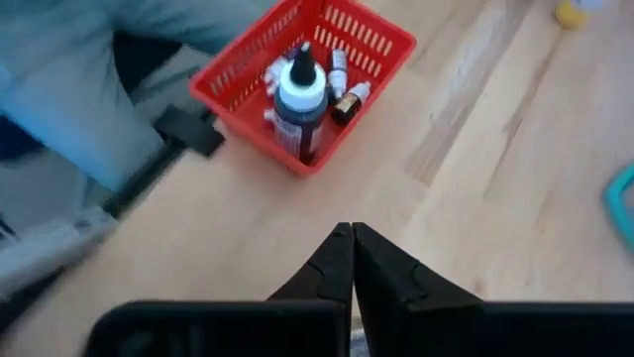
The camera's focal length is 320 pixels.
<question>Work out how far point (277, 35) is from the camera's viewpoint.</question>
<answer>27.8 centimetres.</answer>
<question>what depth is point (297, 122) at</question>
<answer>20.3 centimetres.</answer>
<question>what depth is point (89, 242) at</question>
<answer>22.7 centimetres.</answer>
<question>If I'm looking through this camera, how far away is point (164, 178)?</question>
<answer>25.9 centimetres.</answer>
<question>What's the camera depth reading for point (217, 73)?</question>
<answer>23.5 centimetres.</answer>
<question>Give me the range from the camera to point (489, 69).</question>
<answer>33.3 centimetres.</answer>
<question>how far point (217, 73) from point (277, 35)</question>
<answer>7.5 centimetres.</answer>
<question>Tell me how far into the scene point (73, 116) sits, measured from the camera.</question>
<answer>53.0 centimetres.</answer>
